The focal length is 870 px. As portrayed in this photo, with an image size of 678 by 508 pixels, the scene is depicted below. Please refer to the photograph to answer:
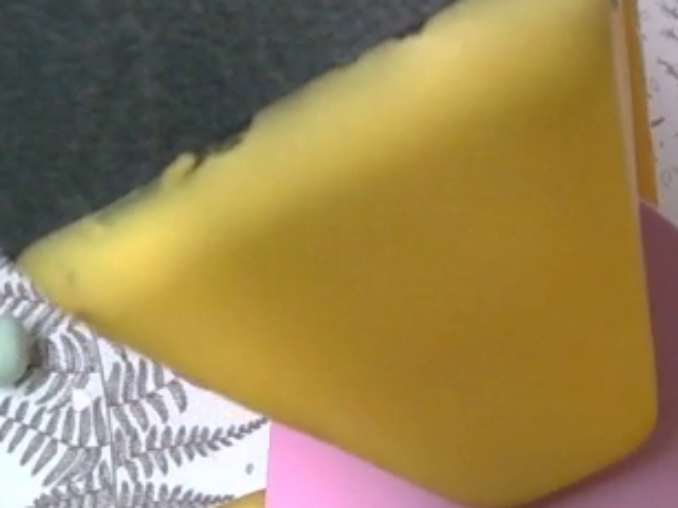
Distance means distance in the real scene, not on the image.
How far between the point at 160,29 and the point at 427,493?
43mm

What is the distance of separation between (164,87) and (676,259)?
46 millimetres

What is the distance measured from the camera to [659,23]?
0.43 m

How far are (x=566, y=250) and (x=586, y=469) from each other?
0.97 inches

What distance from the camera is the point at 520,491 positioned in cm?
6.7

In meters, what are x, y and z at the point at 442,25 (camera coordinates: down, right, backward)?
(-0.011, 0.005, -0.042)

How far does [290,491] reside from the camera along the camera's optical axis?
0.243 ft

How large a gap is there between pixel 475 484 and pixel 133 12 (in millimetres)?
41

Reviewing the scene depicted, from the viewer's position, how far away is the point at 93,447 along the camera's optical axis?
0.28m

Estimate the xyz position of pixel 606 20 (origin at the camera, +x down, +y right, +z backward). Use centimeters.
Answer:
(-1.2, 1.3, -4.1)

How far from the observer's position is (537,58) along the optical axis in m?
0.04

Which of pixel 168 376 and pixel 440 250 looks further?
pixel 168 376

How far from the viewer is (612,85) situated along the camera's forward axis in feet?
0.14

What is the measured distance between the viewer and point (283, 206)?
0.05m

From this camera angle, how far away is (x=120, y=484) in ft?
0.91

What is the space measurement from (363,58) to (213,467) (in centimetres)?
25.3

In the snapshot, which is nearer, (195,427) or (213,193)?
(213,193)

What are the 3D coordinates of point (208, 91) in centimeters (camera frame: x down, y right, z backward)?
(-0.9, -0.7, -4.7)

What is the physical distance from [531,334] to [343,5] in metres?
0.02

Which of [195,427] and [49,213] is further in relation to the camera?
[195,427]

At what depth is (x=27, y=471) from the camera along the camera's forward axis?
277 mm
